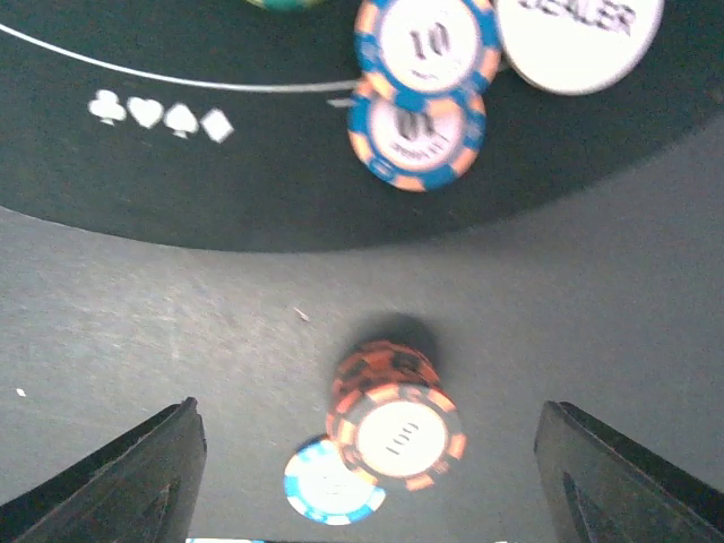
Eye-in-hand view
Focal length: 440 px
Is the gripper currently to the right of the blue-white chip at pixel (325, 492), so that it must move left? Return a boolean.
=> True
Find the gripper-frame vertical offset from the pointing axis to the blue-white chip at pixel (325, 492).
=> 81 mm down
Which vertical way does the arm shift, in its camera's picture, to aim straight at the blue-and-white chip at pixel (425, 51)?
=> Up
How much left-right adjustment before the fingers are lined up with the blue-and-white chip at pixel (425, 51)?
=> 15 mm right
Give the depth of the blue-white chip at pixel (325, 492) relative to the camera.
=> 172 mm
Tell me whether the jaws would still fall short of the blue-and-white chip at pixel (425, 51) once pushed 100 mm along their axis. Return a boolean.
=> False
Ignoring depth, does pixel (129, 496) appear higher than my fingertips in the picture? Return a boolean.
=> False
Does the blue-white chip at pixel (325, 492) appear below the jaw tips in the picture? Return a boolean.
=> True
